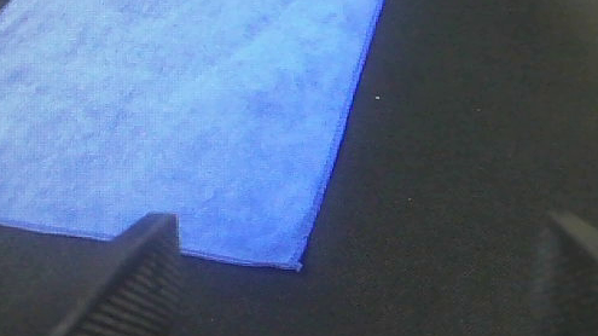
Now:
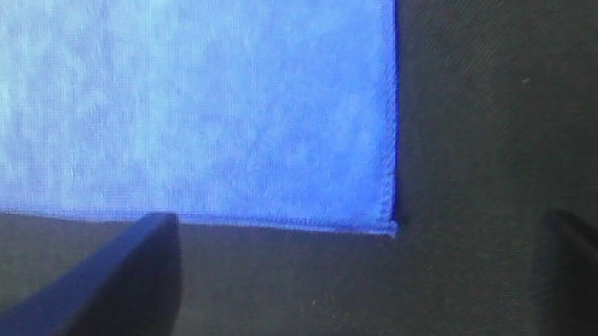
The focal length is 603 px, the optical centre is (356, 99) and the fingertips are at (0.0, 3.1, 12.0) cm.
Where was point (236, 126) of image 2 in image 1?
[199, 186]
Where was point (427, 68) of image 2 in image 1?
[348, 181]
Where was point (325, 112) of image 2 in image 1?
[272, 189]
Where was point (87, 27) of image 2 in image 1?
[109, 102]
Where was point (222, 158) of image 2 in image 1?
[178, 206]
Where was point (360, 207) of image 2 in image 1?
[276, 253]
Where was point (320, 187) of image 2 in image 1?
[249, 237]
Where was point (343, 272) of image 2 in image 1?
[242, 301]
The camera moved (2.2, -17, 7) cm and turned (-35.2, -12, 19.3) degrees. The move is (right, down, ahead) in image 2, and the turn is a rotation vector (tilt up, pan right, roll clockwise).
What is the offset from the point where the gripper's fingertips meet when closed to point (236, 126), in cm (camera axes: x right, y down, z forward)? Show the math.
Match in image 1: (199, 186)
Lens distortion: small
Corrected for the turn = (199, 186) rotated by (35.2, 12, -19.3) degrees = (296, -168)
Shift in y = -168 - 126 = -294 px
Pixels from centre = -168 - 99 = -267 px
Depth = (focal length * move down - pixels from centre * move ahead) / shift = (603 * (-17) - (-267) * 7) / (-294) = (-10251 - (-1869)) / (-294) = -8382 / (-294) = 28.5 cm
Right of the camera = (x - centre x) * depth / focal length = (236 - 356) * 28.5 / 603 = -5.7 cm
Down from the camera = (y - centre y) * depth / focal length = (126 - 99) * 28.5 / 603 = 1.3 cm
Offset = (right, down, depth) - fingertips = (-5.7, 1.3, 28.5) - (0.0, 3.1, 12.0) = (-5.7, -1.8, 16.5) cm
Between the fingers? no
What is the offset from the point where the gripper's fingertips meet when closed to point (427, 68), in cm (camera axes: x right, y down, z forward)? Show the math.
Match in image 1: (348, 181)
Lens distortion: small
Corrected for the turn = (348, 181) rotated by (35.2, 12, -19.3) degrees = (446, -237)
Shift in y = -237 - 68 = -305 px
Pixels from centre = -237 - 99 = -336 px
Depth = (focal length * move down - pixels from centre * move ahead) / shift = (603 * (-17) - (-336) * 7) / (-305) = (-10251 - (-2352)) / (-305) = -7899 / (-305) = 25.9 cm
Right of the camera = (x - centre x) * depth / focal length = (427 - 356) * 25.9 / 603 = 3.0 cm
Down from the camera = (y - centre y) * depth / focal length = (68 - 99) * 25.9 / 603 = -1.3 cm
Offset = (right, down, depth) - fingertips = (3.0, -1.3, 25.9) - (0.0, 3.1, 12.0) = (3.0, -4.4, 13.9) cm
Between the fingers? no
